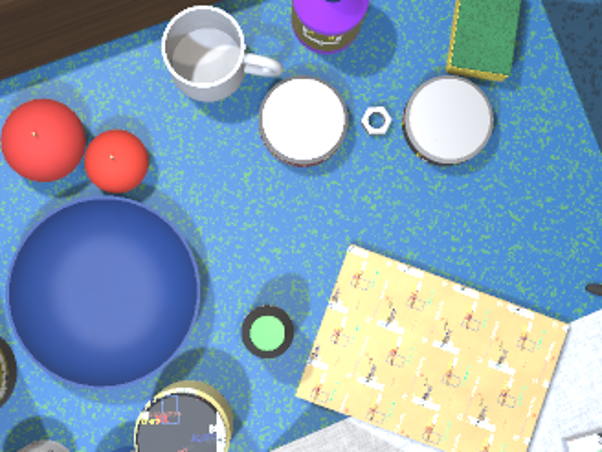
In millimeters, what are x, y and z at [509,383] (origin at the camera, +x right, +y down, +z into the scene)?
(198, 149, 1136)

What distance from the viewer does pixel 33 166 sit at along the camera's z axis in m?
1.090

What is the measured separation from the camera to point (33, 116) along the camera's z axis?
108.6 cm

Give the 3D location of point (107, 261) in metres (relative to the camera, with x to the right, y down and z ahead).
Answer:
(-0.184, 0.034, 1.145)

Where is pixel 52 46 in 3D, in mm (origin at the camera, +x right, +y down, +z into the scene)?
(-350, -252, 1683)

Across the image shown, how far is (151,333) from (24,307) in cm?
11.9

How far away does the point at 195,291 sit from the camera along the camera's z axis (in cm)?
111.0

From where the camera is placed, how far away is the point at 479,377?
1.136 m

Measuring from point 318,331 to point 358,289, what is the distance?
0.187 feet

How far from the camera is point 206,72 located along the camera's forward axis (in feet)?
3.797

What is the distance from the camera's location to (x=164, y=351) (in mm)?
1118

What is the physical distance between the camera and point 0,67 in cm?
168.9

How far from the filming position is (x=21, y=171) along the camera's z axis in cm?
110.0

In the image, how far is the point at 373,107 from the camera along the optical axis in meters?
1.150
